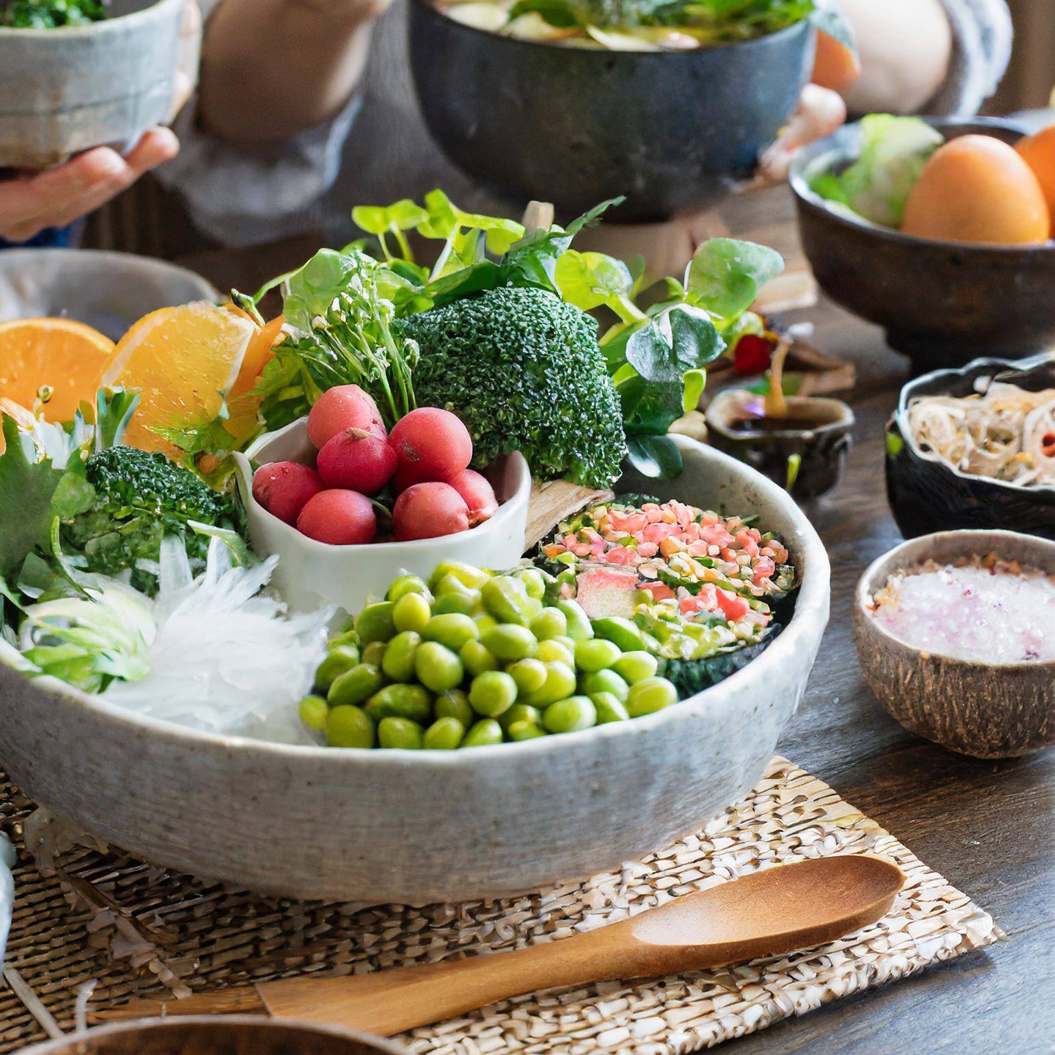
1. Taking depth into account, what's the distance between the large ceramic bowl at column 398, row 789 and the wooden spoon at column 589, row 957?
Roughly 85 mm.
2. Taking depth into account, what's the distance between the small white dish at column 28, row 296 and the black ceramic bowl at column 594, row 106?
Roughly 260 mm.
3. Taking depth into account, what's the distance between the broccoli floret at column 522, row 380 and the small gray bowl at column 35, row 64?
Roughly 258 mm.
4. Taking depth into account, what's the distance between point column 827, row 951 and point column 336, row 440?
Roughly 207 mm.
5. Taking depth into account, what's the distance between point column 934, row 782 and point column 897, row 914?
Roughly 72 mm.
